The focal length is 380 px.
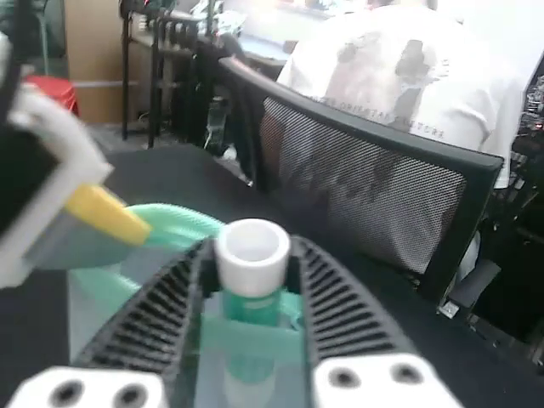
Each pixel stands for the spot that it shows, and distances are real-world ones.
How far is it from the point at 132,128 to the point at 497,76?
2.079m

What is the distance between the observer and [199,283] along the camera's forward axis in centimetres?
10.8

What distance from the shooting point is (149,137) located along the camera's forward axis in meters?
2.117

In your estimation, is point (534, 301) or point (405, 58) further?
point (534, 301)

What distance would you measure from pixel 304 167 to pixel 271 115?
4.37 inches

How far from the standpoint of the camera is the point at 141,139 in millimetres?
2224

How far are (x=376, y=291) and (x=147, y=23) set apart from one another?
6.740 ft

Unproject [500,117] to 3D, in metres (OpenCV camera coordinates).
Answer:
(0.403, -0.141, 0.672)

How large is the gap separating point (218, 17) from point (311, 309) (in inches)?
83.84

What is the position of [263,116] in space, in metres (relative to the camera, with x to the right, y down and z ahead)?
(-0.007, -0.153, 0.713)

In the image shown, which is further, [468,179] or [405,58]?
[405,58]

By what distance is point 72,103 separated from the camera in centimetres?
174.1

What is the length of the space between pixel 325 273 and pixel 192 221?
0.062 m

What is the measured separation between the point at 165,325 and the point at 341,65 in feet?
2.261

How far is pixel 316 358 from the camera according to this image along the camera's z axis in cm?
8.2

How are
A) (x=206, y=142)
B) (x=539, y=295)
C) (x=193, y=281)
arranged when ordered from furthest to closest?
(x=206, y=142), (x=539, y=295), (x=193, y=281)

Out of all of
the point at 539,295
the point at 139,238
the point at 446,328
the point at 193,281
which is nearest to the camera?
the point at 193,281

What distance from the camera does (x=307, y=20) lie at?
197.0 centimetres

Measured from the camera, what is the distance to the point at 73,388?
72mm

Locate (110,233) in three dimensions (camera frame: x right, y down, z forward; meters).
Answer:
(-0.059, 0.013, 0.146)

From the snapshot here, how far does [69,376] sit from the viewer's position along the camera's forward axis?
0.238 feet

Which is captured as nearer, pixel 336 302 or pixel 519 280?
pixel 336 302

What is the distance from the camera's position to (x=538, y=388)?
0.369 metres
